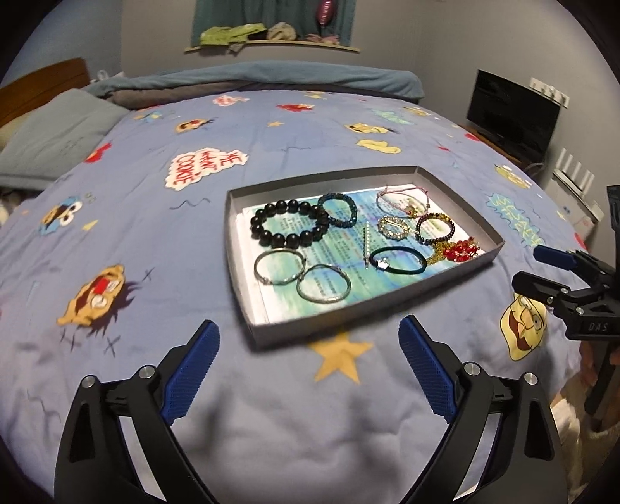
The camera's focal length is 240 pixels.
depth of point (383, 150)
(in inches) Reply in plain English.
That's 17.9 inches.

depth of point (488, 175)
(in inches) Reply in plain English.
That's 17.9 inches.

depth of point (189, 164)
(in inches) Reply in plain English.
That's 14.7 inches.

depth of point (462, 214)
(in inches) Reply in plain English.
That's 11.0 inches.

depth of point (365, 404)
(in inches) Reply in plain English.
That's 6.1 inches.

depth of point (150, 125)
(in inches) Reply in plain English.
That's 22.0 inches.

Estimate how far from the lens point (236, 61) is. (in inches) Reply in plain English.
The camera is 60.2 inches from point (236, 61).

